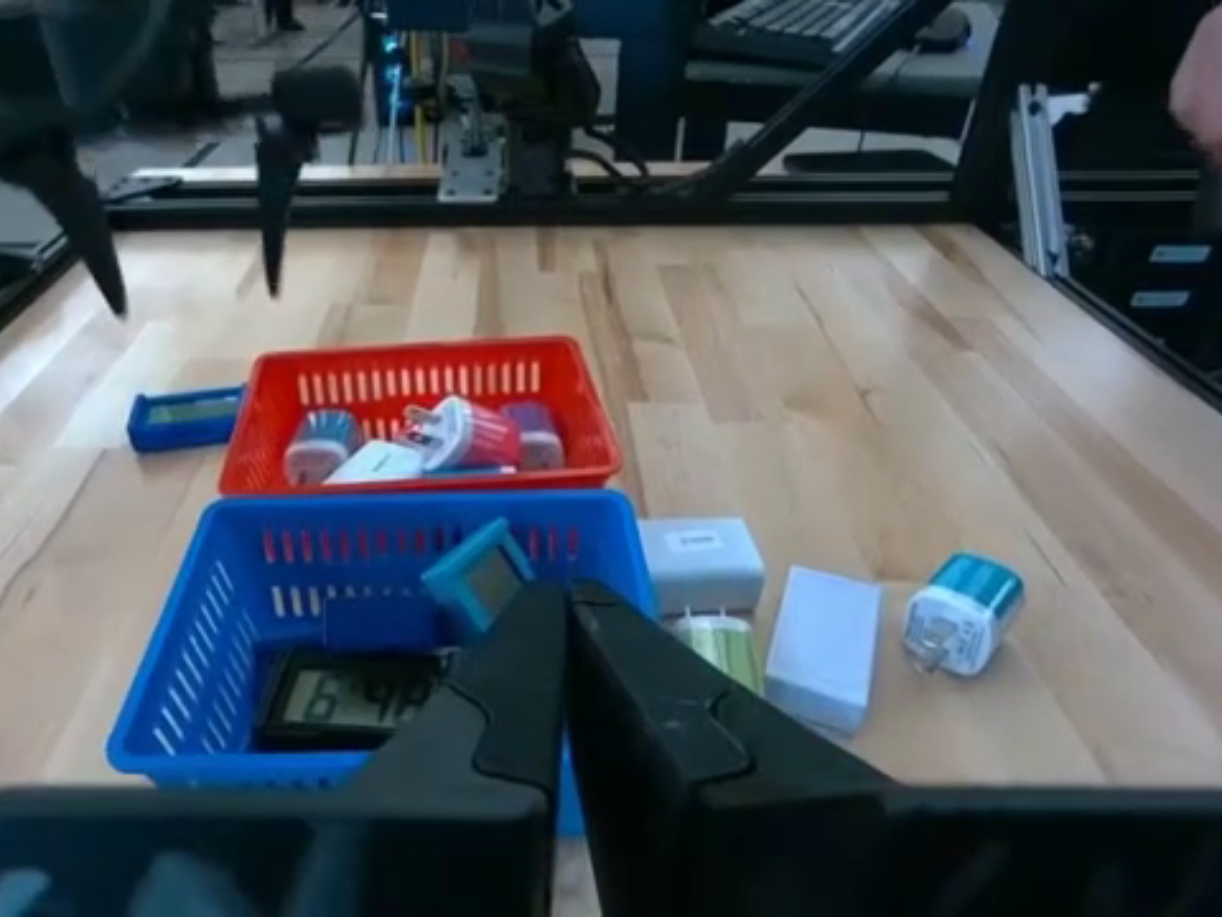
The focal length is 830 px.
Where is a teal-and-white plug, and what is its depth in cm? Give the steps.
Position in the image: (963, 612)
Opposite edges: (931, 667), (986, 558)
Span in the image = sqrt((986 - 931)^2 + (667 - 558)^2) = 122 px
Actual span ≈ 4.6 cm
Depth = focal length * actual span / span in the image = 830 * 4.6 / 122 = 31.3 cm
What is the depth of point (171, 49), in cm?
33.9
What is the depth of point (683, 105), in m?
0.93
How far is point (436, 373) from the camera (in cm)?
39.9
